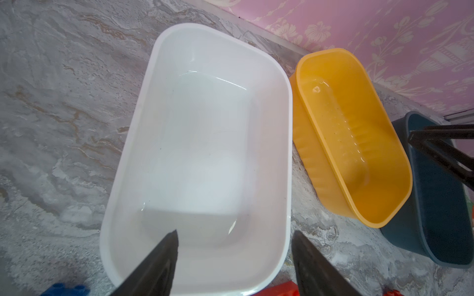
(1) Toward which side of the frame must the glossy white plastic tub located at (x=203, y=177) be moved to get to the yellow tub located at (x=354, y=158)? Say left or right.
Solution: right
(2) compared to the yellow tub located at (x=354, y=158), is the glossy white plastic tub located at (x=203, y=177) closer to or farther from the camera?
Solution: closer
